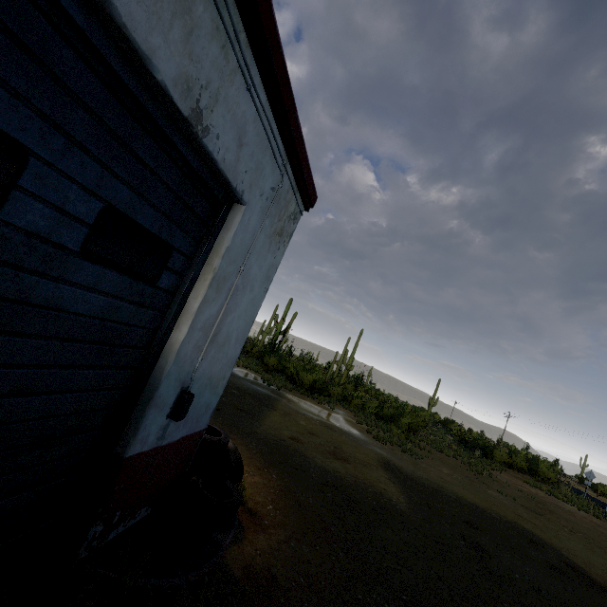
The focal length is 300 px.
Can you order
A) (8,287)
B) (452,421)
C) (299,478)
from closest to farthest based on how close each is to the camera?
(8,287) < (299,478) < (452,421)

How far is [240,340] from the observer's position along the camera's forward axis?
3.82 m

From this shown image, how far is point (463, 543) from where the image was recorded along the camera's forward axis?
662 cm

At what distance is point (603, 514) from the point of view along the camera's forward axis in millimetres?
20156

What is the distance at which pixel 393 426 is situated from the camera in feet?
68.3

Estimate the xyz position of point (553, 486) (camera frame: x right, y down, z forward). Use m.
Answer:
(19.44, 14.20, 23.61)

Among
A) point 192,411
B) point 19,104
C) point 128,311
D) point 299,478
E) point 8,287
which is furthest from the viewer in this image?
point 299,478

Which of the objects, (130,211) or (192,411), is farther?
(192,411)

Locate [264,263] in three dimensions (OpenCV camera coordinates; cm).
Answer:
(-47, -48, 364)

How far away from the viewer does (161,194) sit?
2.09 metres

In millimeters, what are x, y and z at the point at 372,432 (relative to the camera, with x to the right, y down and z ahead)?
(3703, 6921, 16344)

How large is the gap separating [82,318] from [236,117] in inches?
69.0

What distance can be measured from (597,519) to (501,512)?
14.5m

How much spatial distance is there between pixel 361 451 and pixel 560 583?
5625mm

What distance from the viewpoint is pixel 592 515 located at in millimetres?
19391

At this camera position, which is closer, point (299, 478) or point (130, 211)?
point (130, 211)

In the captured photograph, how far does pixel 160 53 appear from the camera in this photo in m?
1.55

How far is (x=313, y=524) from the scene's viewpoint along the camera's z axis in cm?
469

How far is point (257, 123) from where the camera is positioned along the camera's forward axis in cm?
253

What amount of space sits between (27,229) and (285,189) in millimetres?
2485

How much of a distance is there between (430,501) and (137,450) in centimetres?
900

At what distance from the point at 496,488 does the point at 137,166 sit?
66.8 ft

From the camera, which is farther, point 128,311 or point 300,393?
point 300,393
